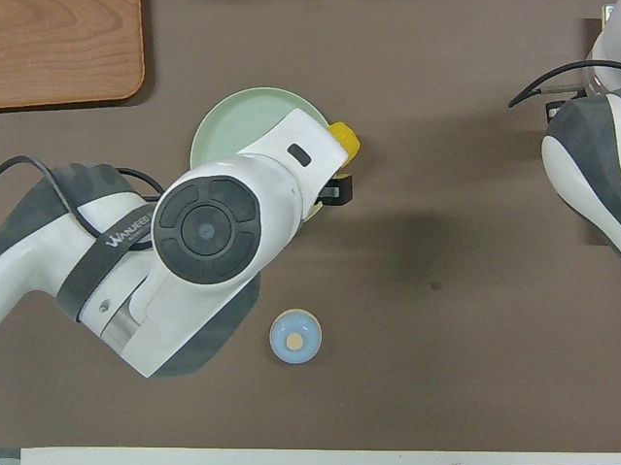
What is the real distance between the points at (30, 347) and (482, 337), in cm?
56.2
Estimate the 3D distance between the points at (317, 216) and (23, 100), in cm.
40.3
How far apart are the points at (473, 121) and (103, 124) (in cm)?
47.6
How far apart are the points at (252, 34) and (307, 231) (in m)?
0.27
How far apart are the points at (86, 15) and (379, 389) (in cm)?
60.2
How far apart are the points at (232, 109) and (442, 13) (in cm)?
30.3
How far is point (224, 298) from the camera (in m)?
0.45
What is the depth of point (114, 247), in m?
0.46
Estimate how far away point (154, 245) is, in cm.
41.8
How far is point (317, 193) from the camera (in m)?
0.56
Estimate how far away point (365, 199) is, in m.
0.85
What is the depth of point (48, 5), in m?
0.85
